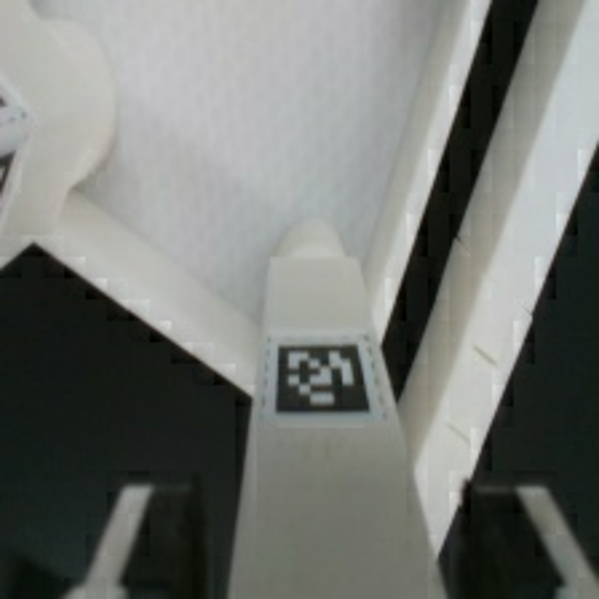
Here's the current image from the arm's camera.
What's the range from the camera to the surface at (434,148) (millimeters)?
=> 149 millimeters
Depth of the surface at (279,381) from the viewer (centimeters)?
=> 9.9 centimeters
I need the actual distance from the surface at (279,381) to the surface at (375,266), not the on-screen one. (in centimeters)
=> 8.0 centimeters
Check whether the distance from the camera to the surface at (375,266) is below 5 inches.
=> no
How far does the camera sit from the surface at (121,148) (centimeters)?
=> 17.4 centimeters
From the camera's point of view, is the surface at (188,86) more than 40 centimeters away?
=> no
